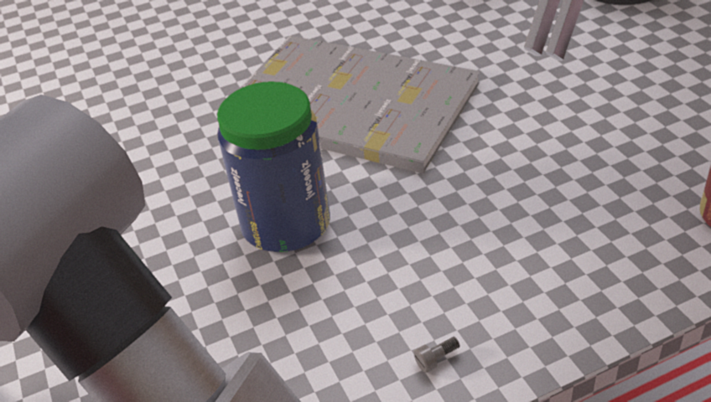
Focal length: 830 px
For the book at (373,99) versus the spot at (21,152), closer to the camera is the spot at (21,152).
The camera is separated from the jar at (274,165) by 63.8 cm.
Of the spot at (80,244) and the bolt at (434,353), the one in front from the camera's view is the spot at (80,244).
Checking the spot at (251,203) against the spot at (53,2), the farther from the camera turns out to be the spot at (53,2).
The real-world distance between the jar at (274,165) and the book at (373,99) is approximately 23.0 cm.
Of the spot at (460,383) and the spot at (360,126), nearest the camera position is the spot at (460,383).
